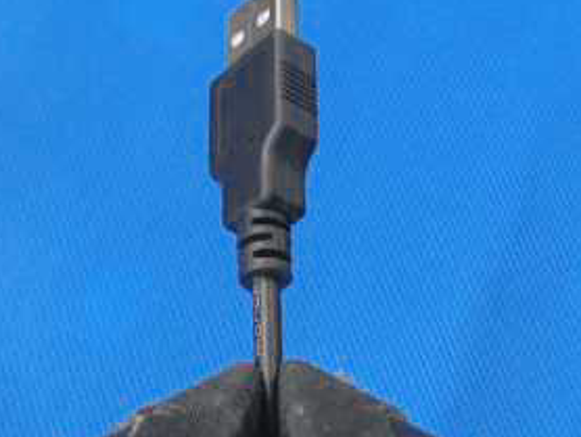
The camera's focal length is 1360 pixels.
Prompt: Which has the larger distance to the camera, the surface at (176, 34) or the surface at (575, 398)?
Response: The surface at (176, 34)

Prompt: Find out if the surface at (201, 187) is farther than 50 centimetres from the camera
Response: Nope

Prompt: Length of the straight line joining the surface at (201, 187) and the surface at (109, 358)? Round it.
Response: 4 centimetres

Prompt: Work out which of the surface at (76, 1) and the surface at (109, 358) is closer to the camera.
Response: The surface at (109, 358)

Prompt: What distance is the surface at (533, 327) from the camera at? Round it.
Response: 26 centimetres

